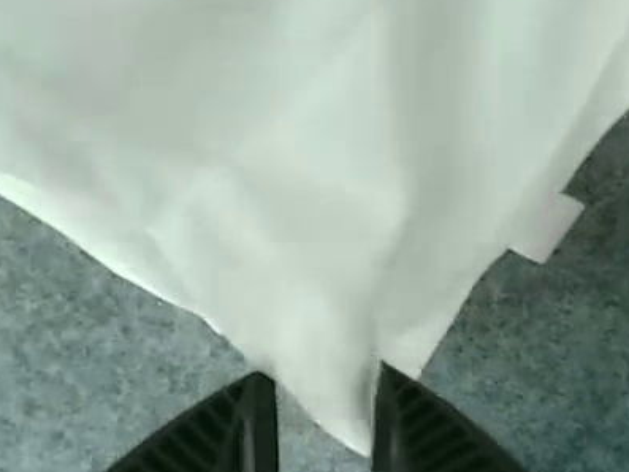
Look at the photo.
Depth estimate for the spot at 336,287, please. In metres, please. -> about 0.147 metres
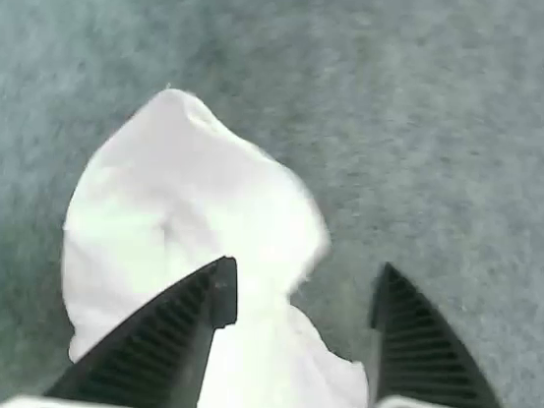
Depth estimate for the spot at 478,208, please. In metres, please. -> about 0.277 metres
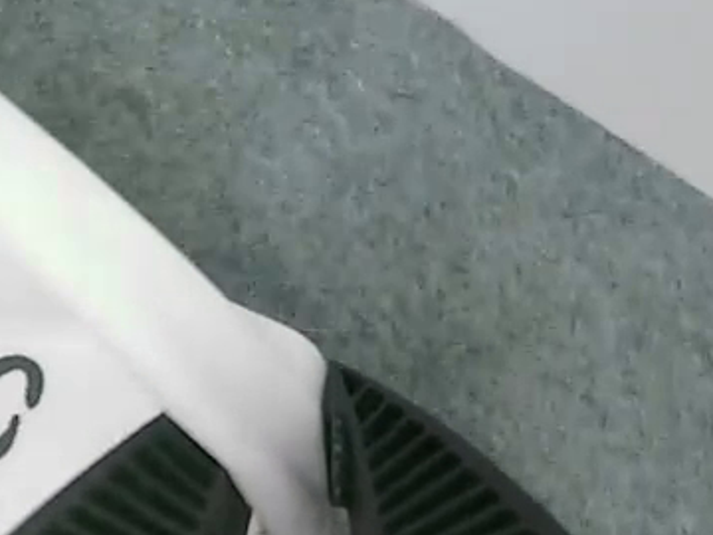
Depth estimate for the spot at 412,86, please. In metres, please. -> about 0.300 metres
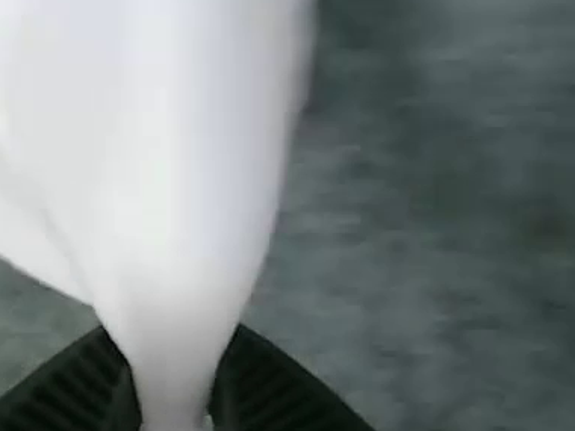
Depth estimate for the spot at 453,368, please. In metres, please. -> about 0.247 metres
